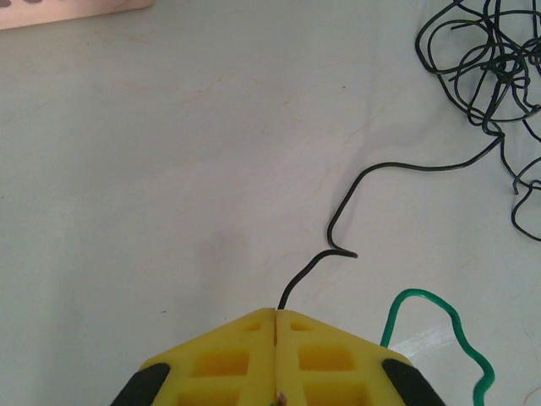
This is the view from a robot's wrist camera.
how far away is the spot at pixel (490, 300) from the camera in this shot 8.0 inches
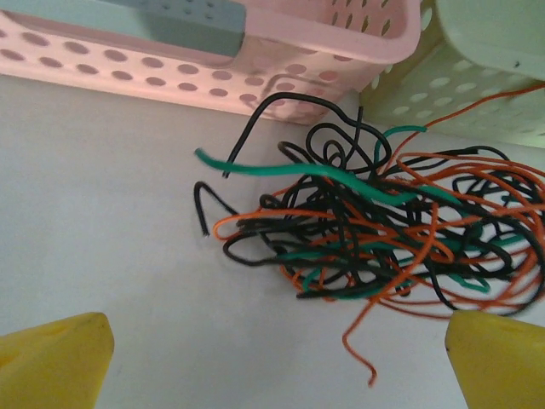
how far away is the spot at pixel (117, 31) from the camera in this shot 4.2 inches
